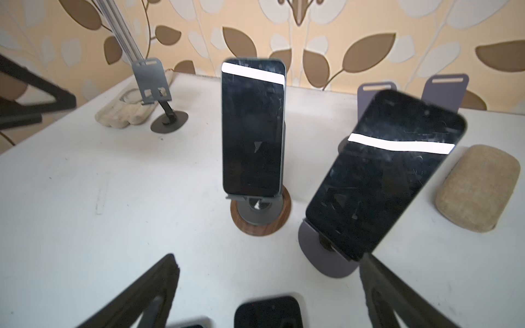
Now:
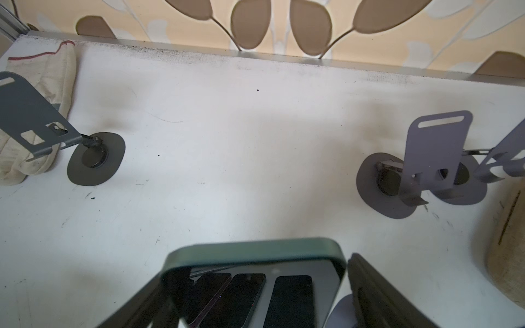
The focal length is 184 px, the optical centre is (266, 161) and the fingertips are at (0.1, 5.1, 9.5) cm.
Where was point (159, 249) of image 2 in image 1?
[195, 167]
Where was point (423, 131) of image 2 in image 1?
[366, 92]
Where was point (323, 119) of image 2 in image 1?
[319, 115]
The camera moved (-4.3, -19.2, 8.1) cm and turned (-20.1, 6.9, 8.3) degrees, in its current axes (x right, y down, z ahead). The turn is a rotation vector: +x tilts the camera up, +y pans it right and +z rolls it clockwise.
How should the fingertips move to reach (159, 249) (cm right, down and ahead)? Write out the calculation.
Same point in image 1: (195, 167)
Lens distortion: small
With the camera's turn undone = (195, 167) rotated by (20.1, -6.9, -8.3) degrees = (161, 112)
Parallax in y = 112 - 249 = -137 px
Pixels from centre = 112 - 161 = -49 px
Depth = (focal length × move down - pixels from centre × move ahead) / parallax = (184 × (-19.2) - (-49) × 8.1) / (-137) = (-3532.8 - (-396.9)) / (-137) = -3135.9 / (-137) = 22.9 cm
Right of the camera ≈ -13.4 cm
Down from the camera ≈ 10.2 cm
From the fingertips = (right, down, depth) - fingertips = (-13.4, 10.2, 22.9) - (0.1, 5.1, 9.5) = (-13.5, 5.1, 13.4) cm
Between the fingers? no
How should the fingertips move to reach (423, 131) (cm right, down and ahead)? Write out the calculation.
Same point in image 1: (366, 92)
Lens distortion: small
With the camera's turn undone = (366, 92) rotated by (20.1, -6.9, -8.3) degrees = (341, -5)
Parallax in y = -5 - 131 = -136 px
Pixels from centre = -5 - 161 = -166 px
Depth = (focal length × move down - pixels from centre × move ahead) / parallax = (184 × (-19.2) - (-166) × 8.1) / (-136) = (-3532.8 - (-1344.6)) / (-136) = -2188.2 / (-136) = 16.1 cm
Right of the camera ≈ 13.7 cm
Down from the camera ≈ -2.4 cm
From the fingertips = (right, down, depth) - fingertips = (13.7, -2.4, 16.1) - (0.1, 5.1, 9.5) = (13.6, -7.5, 6.6) cm
Between the fingers? no
